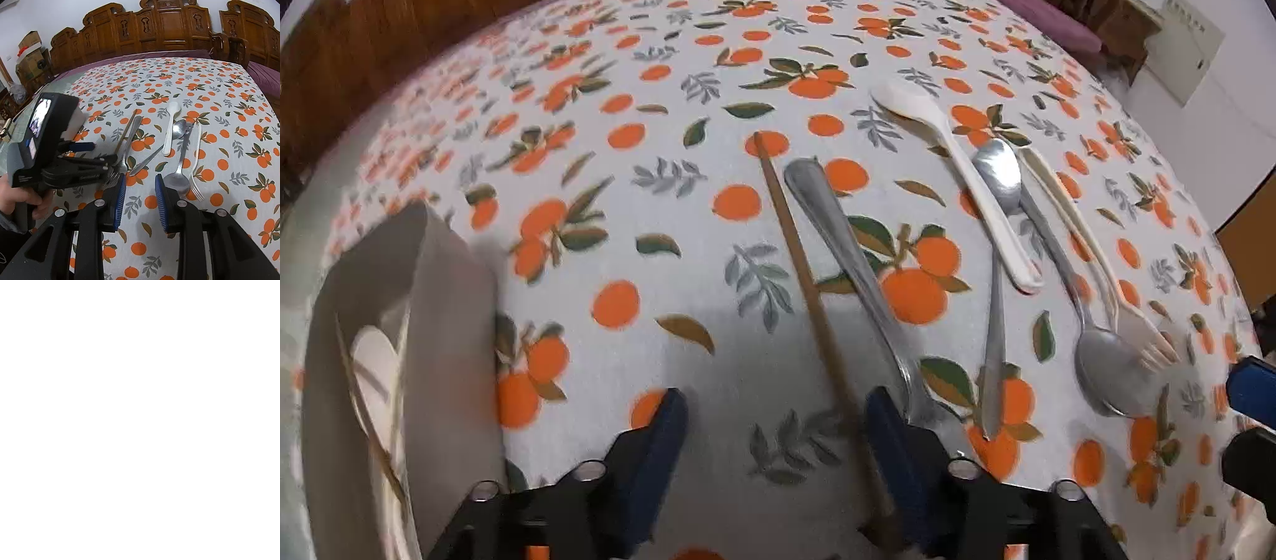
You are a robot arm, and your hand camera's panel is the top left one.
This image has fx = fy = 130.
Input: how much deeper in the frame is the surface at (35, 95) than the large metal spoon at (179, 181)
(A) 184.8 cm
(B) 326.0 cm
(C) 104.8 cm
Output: C
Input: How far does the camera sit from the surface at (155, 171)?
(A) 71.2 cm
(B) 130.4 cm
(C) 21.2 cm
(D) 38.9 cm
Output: C
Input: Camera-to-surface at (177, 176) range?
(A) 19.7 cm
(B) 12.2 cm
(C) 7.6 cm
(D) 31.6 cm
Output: A
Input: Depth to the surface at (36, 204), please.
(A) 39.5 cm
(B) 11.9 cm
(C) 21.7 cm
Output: B
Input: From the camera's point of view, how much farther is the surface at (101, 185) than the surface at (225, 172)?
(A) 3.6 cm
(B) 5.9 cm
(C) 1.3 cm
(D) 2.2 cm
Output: A
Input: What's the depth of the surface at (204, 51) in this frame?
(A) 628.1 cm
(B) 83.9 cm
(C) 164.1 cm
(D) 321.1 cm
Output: B
